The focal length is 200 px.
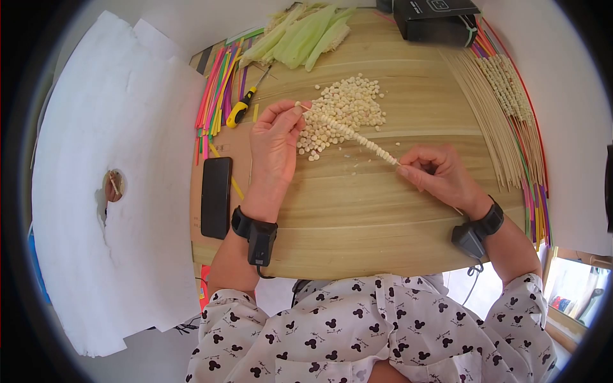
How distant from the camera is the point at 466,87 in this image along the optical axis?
26.7 cm

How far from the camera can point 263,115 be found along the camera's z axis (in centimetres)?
26.7

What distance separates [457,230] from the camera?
236 mm

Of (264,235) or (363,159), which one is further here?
(363,159)

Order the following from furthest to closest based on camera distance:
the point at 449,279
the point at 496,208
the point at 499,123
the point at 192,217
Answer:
the point at 449,279
the point at 192,217
the point at 499,123
the point at 496,208

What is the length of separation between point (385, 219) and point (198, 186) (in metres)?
0.372

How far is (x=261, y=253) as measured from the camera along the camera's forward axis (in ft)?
0.787

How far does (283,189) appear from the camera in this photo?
272 millimetres

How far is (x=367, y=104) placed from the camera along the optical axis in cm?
29.9

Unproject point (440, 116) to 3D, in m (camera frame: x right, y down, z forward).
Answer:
(0.209, -0.131, 0.284)

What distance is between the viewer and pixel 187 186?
0.366 meters

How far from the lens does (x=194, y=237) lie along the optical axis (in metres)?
0.363

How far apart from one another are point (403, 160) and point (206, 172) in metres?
0.367

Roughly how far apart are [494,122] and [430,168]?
0.200 meters

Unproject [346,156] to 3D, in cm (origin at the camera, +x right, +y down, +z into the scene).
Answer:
(3.9, -5.4, 31.5)

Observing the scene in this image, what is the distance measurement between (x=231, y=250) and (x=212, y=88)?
37.2cm

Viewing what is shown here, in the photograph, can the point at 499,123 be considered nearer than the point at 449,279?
Yes

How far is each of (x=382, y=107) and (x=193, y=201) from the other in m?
0.424

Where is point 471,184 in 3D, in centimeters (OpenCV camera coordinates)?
(21.2, -0.7, 21.8)

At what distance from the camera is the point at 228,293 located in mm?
260

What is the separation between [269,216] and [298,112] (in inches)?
5.97

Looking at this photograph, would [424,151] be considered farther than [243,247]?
No

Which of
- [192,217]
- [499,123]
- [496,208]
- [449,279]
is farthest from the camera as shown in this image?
[449,279]
